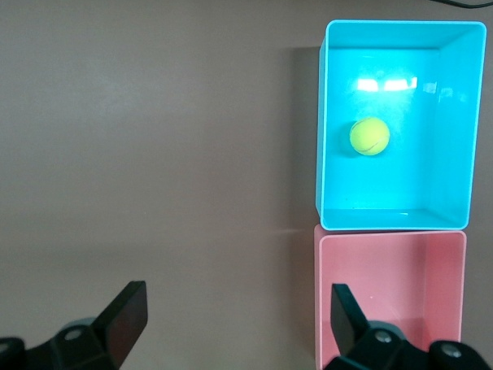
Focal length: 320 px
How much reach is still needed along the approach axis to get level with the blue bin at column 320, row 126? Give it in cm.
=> About 37.8 cm.
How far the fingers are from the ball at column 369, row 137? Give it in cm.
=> About 41.6 cm.
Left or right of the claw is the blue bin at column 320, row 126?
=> Right.
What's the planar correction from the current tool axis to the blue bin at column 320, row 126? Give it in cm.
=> Right by 11.3 cm, up by 10.0 cm.
